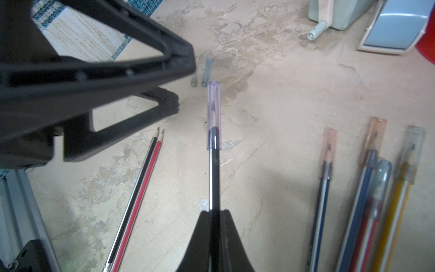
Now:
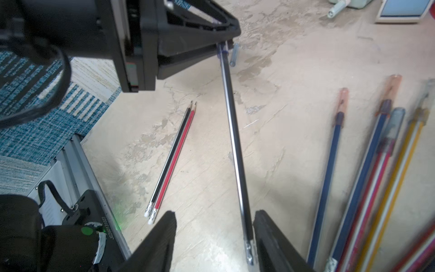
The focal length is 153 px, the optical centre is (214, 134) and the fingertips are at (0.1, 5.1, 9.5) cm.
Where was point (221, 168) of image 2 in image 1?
[191, 220]
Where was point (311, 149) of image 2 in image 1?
[292, 203]
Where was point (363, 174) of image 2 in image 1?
[350, 242]
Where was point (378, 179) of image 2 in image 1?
[366, 251]
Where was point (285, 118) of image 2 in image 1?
[262, 160]
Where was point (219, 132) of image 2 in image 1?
[189, 171]
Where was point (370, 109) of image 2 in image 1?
[354, 156]
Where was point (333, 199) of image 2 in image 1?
[318, 269]
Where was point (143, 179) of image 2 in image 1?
[100, 228]
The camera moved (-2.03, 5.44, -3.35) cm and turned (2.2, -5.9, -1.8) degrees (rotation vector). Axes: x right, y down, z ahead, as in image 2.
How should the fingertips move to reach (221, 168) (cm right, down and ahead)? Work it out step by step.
Same point in image 1: (191, 220)
Lens distortion: small
Corrected for the turn = (191, 220) rotated by (-2.2, 5.9, 1.8) degrees = (204, 226)
Disparity in y = 226 - 168 = 58 px
Pixels from centre = 226 - 134 = 92 px
Depth = (focal length * move down - pixels from centre * move ahead) / disparity = (153 * 5.44 - 92 * (-3.35)) / 58 = (832.32 - (-308.2)) / 58 = 1140.52 / 58 = 19.7 cm
Right of the camera ≈ 0.9 cm
Down from the camera ≈ 4.0 cm
From the fingertips = (right, down, depth) - fingertips = (0.9, 4.0, 19.7) - (0.1, 5.1, 9.5) = (0.8, -1.1, 10.2) cm
If I closed now, would that point be between the fingertips? no
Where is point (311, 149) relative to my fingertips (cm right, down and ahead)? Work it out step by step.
Same point in image 1: (292, 203)
Lens distortion: small
Corrected for the turn = (292, 203) rotated by (-2.2, 5.9, 1.8) degrees = (312, 218)
Disparity in y = 218 - 149 = 69 px
Pixels from centre = 218 - 134 = 84 px
Depth = (focal length * move down - pixels from centre * move ahead) / disparity = (153 * 5.44 - 84 * (-3.35)) / 69 = (832.32 - (-281.4)) / 69 = 1113.72 / 69 = 16.1 cm
Right of the camera = (x - centre x) * depth / focal length = (311 - 214) * 16.1 / 153 = 10.2 cm
Down from the camera = (y - centre y) * depth / focal length = (149 - 134) * 16.1 / 153 = 1.6 cm
From the fingertips = (right, down, depth) - fingertips = (10.2, 1.6, 16.1) - (0.1, 5.1, 9.5) = (10.1, -3.5, 6.6) cm
If I closed now, would that point be between the fingertips? no
